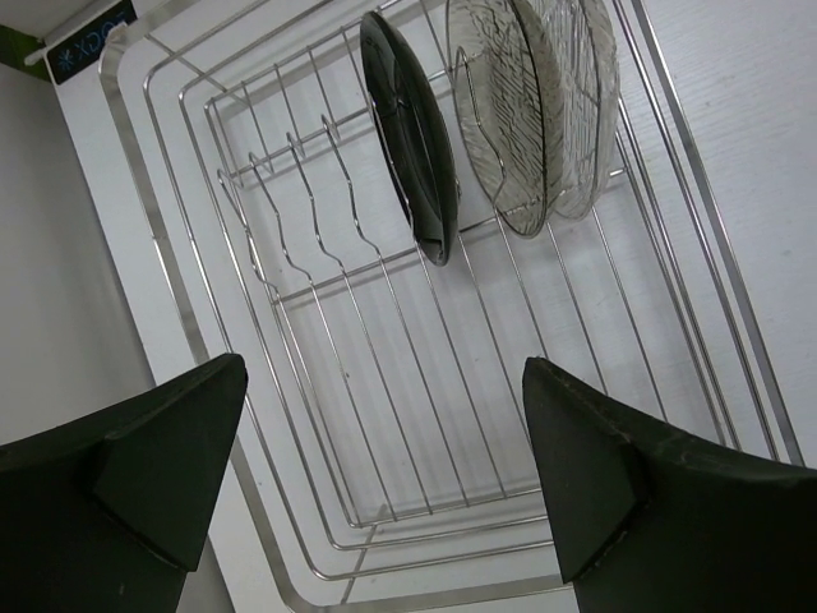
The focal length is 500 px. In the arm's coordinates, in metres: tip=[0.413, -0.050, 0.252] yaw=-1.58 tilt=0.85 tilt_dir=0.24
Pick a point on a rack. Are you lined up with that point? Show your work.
Rack: pixel (384, 354)
Going straight down, the gripper lands at: (482, 313)
Error right in the image ~ -0.078 m
Error up in the image ~ -0.035 m
Image right, in the arm's axes = (cos(yaw), sin(yaw)) = (cos(-1.58), sin(-1.58)) = (-0.009, -1.000)
Image up, in the arm's axes = (-sin(yaw), cos(yaw)) = (1.000, -0.009)
Move = error right * image right + error up * image up = -0.078 * (-0.009, -1.000) + (-0.035) * (1.000, -0.009) = (-0.034, 0.078) m
Goal = tip + move = (0.413, -0.050) + (-0.034, 0.078) = (0.379, 0.028) m
Length of the move = sqrt((-0.034)**2 + 0.078**2) = 0.085 m
Lined up (within 0.02 m)? 0.085 >= 0.02, so no
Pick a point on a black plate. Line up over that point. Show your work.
Black plate: pixel (415, 137)
Going straight down, the gripper lands at: (482, 313)
Error right in the image ~ -0.020 m
Error up in the image ~ 0.100 m
Image right, in the arm's axes = (cos(yaw), sin(yaw)) = (cos(-1.58), sin(-1.58)) = (-0.009, -1.000)
Image up, in the arm's axes = (-sin(yaw), cos(yaw)) = (1.000, -0.009)
Move = error right * image right + error up * image up = -0.020 * (-0.009, -1.000) + 0.100 * (1.000, -0.009) = (0.100, 0.019) m
Goal = tip + move = (0.413, -0.050) + (0.100, 0.019) = (0.513, -0.031) m
Length of the move = sqrt(0.100**2 + 0.019**2) = 0.102 m
Lined up before moving (within 0.02 m)? 0.102 >= 0.02, so no
